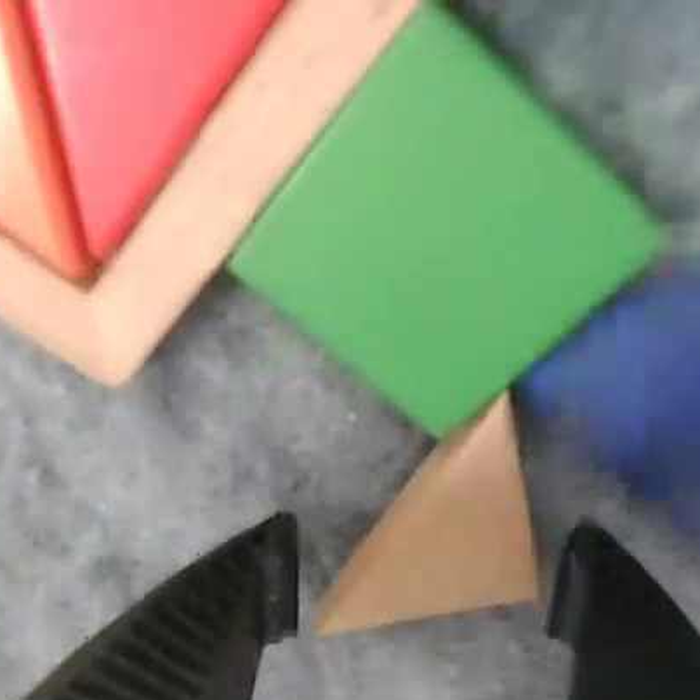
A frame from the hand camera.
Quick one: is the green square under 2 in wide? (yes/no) Yes
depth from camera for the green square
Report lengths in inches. 3.4
